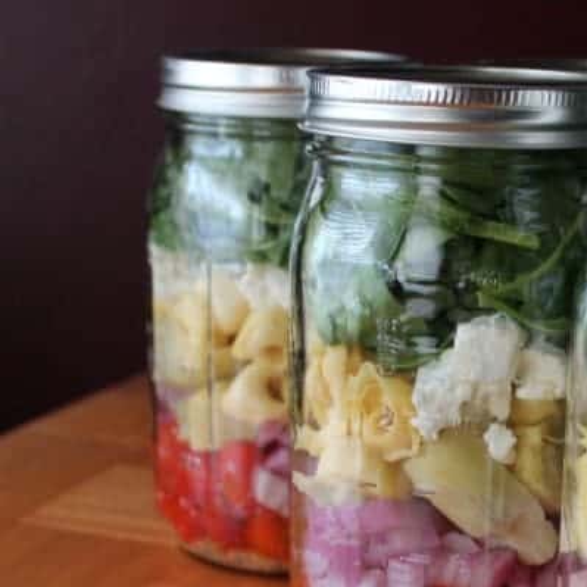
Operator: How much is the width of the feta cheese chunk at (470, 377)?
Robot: about 2.4cm
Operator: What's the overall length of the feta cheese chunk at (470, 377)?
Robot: about 3.9cm
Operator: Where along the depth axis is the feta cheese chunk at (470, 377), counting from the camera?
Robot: about 55.9cm
